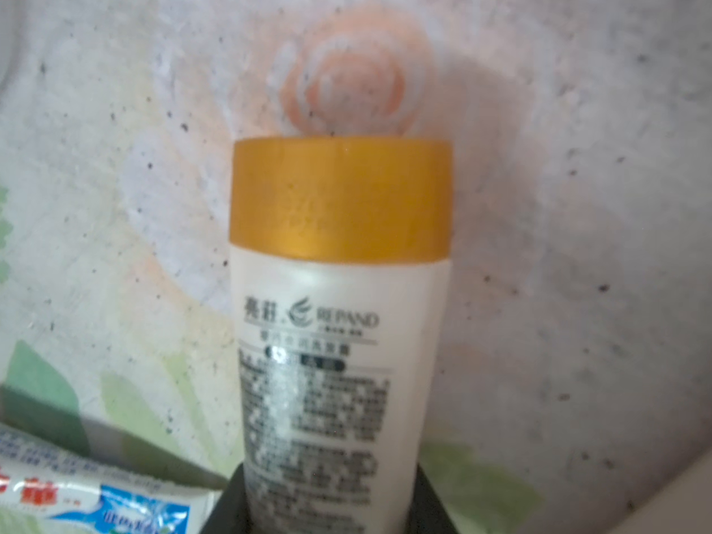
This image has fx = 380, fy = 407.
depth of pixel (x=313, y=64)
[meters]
0.084 meters
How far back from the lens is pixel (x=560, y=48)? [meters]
0.078 meters
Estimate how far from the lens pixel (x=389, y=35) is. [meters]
0.081 meters
